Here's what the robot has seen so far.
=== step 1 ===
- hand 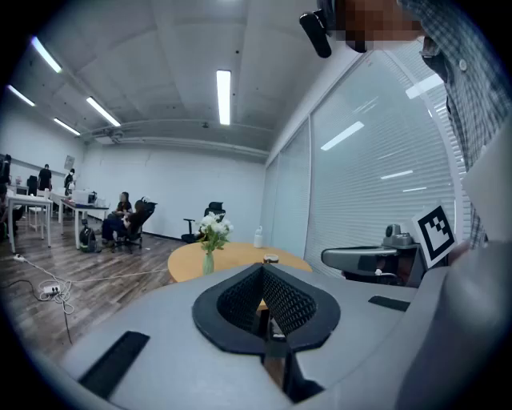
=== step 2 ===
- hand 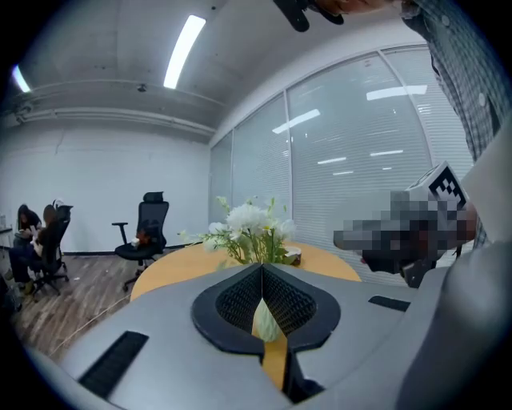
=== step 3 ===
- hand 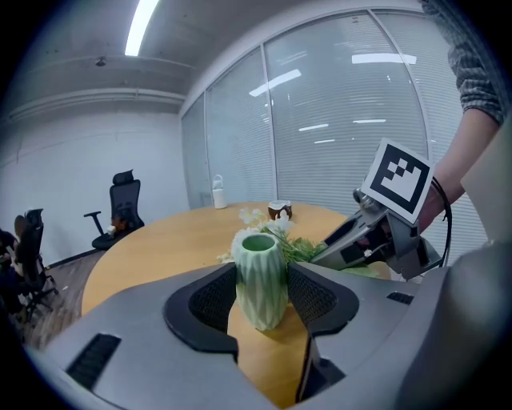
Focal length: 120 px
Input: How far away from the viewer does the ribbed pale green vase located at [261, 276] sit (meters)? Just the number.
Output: 0.08
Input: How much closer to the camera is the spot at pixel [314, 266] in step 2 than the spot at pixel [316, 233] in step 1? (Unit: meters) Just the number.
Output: 0.50
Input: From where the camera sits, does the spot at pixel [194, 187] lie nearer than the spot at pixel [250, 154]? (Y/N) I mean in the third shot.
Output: N
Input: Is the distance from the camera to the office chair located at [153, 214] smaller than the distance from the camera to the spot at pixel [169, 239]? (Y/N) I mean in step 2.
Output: Y
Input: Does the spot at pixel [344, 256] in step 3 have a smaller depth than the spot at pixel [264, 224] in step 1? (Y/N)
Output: Y
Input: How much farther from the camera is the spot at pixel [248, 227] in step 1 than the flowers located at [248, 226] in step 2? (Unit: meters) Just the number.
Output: 3.15
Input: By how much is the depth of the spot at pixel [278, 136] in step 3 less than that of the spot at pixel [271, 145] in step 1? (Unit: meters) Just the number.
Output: 2.02
